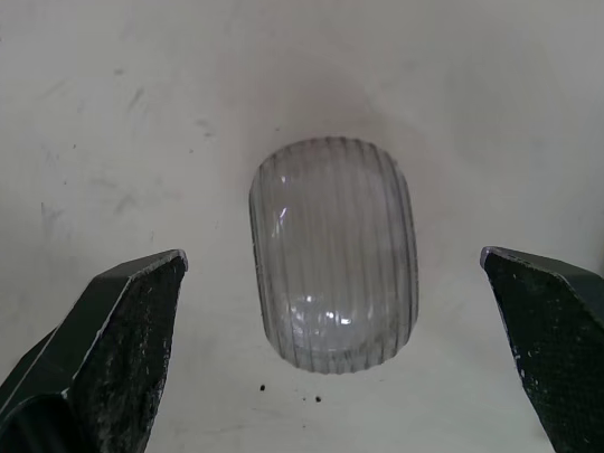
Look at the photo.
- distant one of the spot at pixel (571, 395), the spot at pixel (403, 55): the spot at pixel (403, 55)
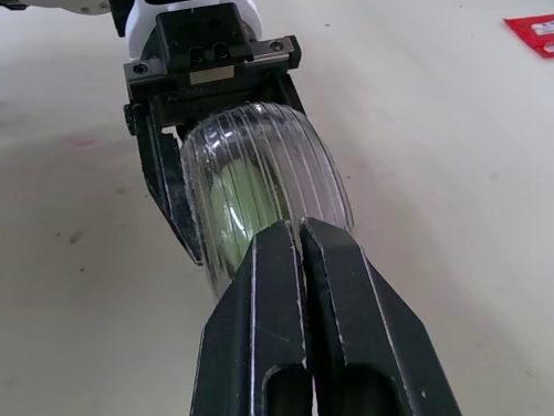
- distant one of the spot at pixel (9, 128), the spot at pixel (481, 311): the spot at pixel (9, 128)
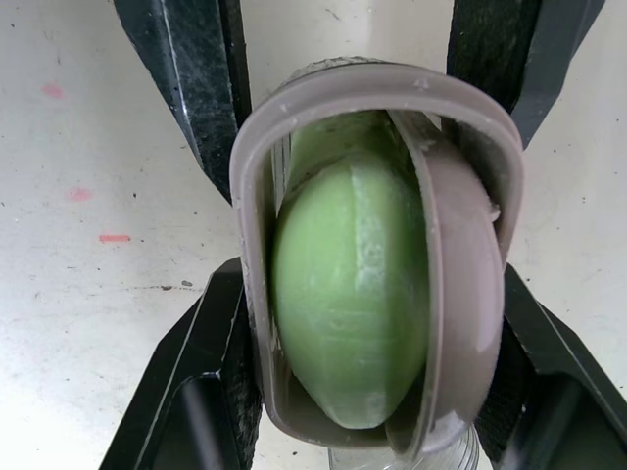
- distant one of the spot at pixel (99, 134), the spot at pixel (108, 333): the spot at pixel (108, 333)
